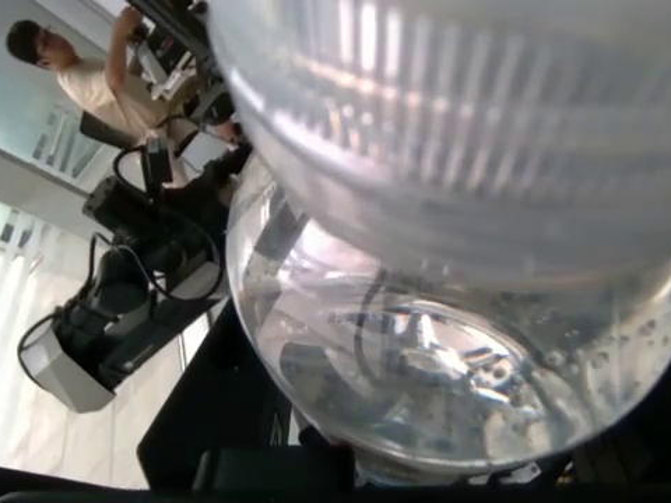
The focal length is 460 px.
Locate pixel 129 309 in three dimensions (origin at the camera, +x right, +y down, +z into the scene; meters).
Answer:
(-0.225, 0.064, 0.523)

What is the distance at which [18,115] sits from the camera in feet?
8.555

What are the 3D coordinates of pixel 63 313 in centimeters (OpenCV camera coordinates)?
(-31.1, 7.2, 55.2)

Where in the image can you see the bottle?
(459, 280)

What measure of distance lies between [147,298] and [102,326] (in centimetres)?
7.2

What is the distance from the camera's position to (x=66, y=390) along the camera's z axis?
1.827 feet

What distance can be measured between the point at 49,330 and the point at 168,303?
15.3cm

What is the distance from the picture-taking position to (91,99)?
2272mm

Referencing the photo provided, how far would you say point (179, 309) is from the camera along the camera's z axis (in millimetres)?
531

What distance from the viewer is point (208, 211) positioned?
523mm

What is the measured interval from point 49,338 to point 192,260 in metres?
0.196

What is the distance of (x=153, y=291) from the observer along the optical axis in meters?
0.514

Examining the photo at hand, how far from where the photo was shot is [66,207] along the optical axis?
2.097 meters

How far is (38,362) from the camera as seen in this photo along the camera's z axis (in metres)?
0.550
